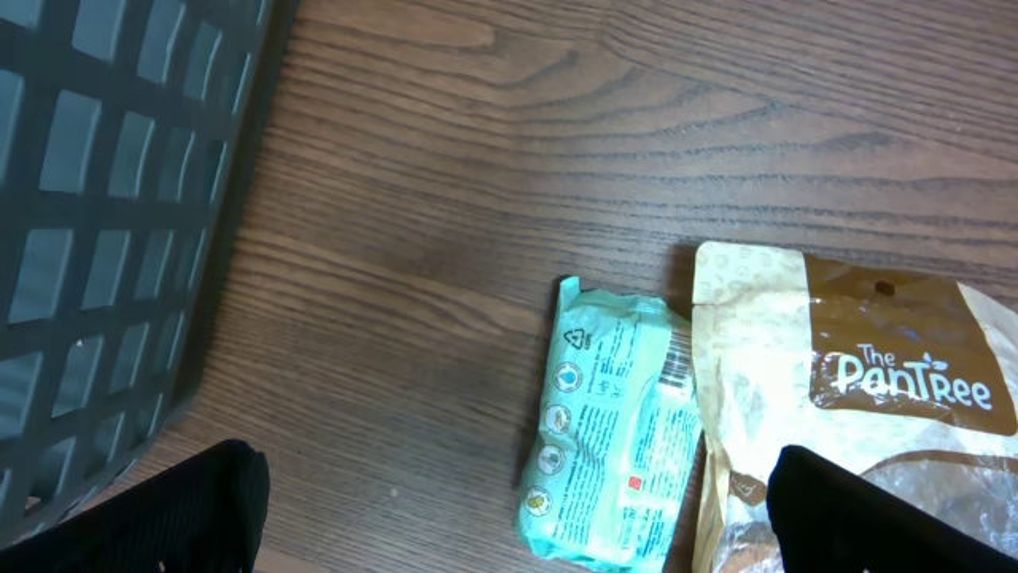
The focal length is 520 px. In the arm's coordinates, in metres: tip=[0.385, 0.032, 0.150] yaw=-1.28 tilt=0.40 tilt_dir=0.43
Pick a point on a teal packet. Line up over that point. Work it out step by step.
Teal packet: at (610, 463)
Where the gripper would land: (527, 338)
Error right in the picture ~ 0.037 m
Error up in the picture ~ -0.051 m
Picture right, in the arm's axes = (cos(yaw), sin(yaw)) = (cos(-1.28), sin(-1.28)) = (0.287, -0.958)
Picture up, in the arm's axes = (-sin(yaw), cos(yaw)) = (0.958, 0.287)
Move = error right * picture right + error up * picture up = 0.037 * (0.287, -0.958) + (-0.051) * (0.958, 0.287) = (-0.038, -0.050) m
Target = tip + move = (0.385, 0.032) + (-0.038, -0.050) = (0.347, -0.018) m
Length of the move = sqrt((-0.038)**2 + (-0.050)**2) = 0.063 m
Lined up before moving (within 0.02 m)? 0.063 >= 0.02, so no
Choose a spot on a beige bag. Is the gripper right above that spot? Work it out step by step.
Beige bag: at (856, 358)
Where the gripper would land: (527, 338)
Error right in the picture ~ 0.128 m
Error up in the picture ~ 0.001 m
Picture right, in the arm's axes = (cos(yaw), sin(yaw)) = (cos(-1.28), sin(-1.28)) = (0.287, -0.958)
Picture up, in the arm's axes = (-sin(yaw), cos(yaw)) = (0.958, 0.287)
Move = error right * picture right + error up * picture up = 0.128 * (0.287, -0.958) + 0.001 * (0.958, 0.287) = (0.038, -0.122) m
Target = tip + move = (0.385, 0.032) + (0.038, -0.122) = (0.423, -0.090) m
Length of the move = sqrt(0.038**2 + (-0.122)**2) = 0.128 m
Lined up (within 0.02 m)? 0.128 >= 0.02, so no
